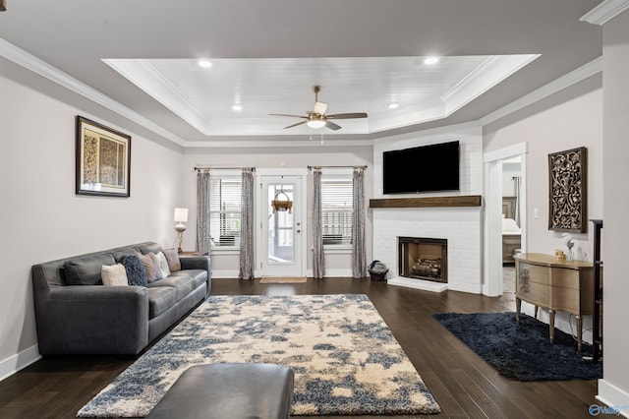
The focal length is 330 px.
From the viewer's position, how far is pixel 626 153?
2164mm

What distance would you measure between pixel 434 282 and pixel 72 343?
5.11 metres

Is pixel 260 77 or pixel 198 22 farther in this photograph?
pixel 260 77

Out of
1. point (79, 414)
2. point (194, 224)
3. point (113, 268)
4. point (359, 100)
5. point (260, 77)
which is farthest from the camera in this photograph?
point (194, 224)

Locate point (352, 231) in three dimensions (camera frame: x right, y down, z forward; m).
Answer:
(0.76, 0.44, 6.61)

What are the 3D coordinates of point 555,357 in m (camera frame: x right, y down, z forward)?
(2.14, 1.31, 2.93)

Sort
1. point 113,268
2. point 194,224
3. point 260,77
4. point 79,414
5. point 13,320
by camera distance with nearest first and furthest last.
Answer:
point 79,414 < point 13,320 < point 113,268 < point 260,77 < point 194,224

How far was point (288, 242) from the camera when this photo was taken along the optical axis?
262 inches

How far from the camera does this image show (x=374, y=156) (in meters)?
6.50

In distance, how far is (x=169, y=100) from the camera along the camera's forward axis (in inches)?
175

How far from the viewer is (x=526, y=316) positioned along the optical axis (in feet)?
13.4

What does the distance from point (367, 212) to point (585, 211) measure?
3730mm

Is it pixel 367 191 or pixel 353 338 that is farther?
pixel 367 191

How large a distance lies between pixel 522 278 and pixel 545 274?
0.34 m

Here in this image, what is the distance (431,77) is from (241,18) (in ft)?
8.95

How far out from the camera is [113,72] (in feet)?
10.7

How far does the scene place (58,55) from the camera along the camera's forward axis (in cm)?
290

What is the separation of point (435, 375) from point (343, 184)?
447cm

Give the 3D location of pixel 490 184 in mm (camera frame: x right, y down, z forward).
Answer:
(2726, -387, 5090)

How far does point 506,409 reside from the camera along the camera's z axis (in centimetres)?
220

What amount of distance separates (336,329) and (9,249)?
3071mm

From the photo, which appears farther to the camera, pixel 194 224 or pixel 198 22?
pixel 194 224

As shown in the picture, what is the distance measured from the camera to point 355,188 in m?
6.55
